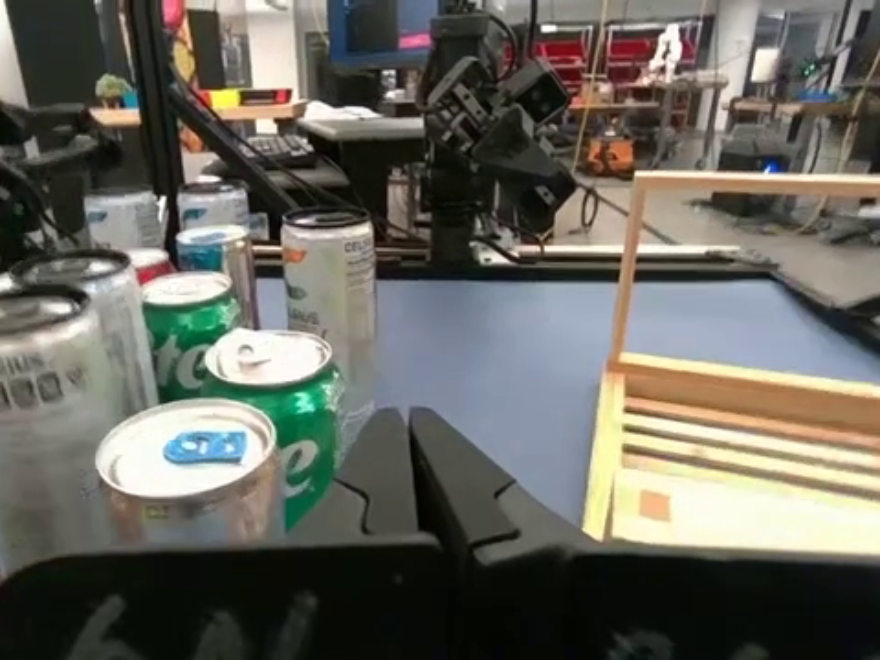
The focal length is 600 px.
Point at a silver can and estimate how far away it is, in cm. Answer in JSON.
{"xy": [28, 367], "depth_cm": 21.6}
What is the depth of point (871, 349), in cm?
51.9
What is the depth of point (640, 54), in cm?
465.7
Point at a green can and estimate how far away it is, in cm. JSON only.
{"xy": [274, 373], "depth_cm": 24.3}
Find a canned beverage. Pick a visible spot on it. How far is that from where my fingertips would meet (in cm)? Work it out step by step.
Where the fingertips would meet: pixel (412, 435), depth ≈ 10.9 cm
Canned beverage: pixel (187, 461), depth ≈ 17.1 cm
Ahead = object depth - fingertip depth = 17.1 - 10.9 = 6.2 cm
Right of the fingertips ≈ -5.9 cm
Down from the fingertips ≈ 1.8 cm
Straight-line distance = √(ahead² + right² + down²) = √(6.2² + (-5.9)² + 1.8²) = 8.7 cm
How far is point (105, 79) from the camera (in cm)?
330.3
